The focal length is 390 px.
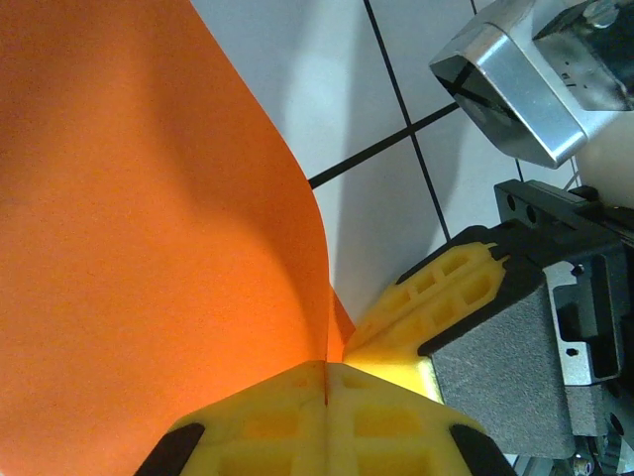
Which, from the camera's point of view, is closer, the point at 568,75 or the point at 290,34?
the point at 568,75

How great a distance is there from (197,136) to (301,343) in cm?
7.4

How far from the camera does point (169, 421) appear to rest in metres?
0.105

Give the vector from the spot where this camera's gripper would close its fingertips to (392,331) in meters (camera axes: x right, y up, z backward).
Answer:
(0.024, 0.005, -0.033)

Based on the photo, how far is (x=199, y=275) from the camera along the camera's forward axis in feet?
0.371

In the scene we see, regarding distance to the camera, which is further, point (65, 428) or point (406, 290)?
point (406, 290)

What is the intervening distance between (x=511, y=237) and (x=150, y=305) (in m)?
0.111

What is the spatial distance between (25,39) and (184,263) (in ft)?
0.212

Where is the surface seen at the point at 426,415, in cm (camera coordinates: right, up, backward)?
(1.9, -3.0, -6.7)

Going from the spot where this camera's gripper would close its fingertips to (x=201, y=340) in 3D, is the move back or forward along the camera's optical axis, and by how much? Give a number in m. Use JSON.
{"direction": "forward", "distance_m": 0.018}

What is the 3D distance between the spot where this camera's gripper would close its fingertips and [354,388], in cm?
1.8

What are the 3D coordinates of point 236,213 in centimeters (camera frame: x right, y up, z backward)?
(-2.4, 0.8, -12.1)

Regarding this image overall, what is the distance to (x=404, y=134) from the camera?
18.0cm

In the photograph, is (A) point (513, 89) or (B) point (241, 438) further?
(A) point (513, 89)

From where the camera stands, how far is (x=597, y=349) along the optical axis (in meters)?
0.112

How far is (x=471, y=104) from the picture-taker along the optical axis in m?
0.116

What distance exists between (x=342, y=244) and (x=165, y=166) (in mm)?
70

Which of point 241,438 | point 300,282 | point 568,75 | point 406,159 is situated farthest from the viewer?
point 406,159

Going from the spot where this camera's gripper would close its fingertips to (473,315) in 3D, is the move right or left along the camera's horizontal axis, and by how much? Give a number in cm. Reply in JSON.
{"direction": "right", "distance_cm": 4.2}

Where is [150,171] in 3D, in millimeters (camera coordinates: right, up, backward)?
(-45, 19, -106)

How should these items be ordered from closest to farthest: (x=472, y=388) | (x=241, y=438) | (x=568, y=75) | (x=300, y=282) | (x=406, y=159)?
1. (x=241, y=438)
2. (x=568, y=75)
3. (x=472, y=388)
4. (x=300, y=282)
5. (x=406, y=159)

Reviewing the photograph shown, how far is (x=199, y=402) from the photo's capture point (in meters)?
0.111

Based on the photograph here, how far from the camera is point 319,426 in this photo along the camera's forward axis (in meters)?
0.064

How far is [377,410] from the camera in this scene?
7.1cm

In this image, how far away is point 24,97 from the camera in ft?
0.293

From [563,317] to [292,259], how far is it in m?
0.083
